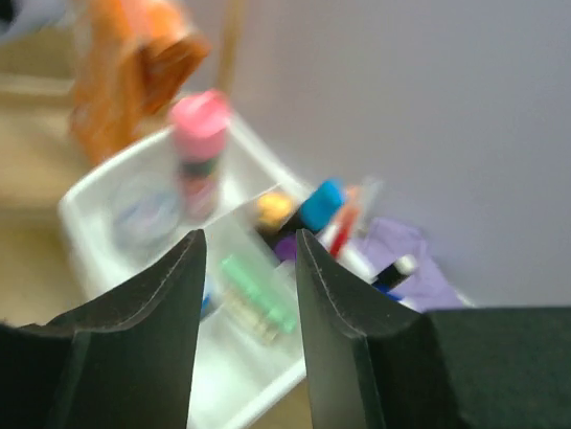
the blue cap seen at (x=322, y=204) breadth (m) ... 0.022
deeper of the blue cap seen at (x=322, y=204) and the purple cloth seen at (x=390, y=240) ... purple cloth
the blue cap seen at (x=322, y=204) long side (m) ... 0.040
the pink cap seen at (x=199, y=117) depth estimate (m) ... 0.297
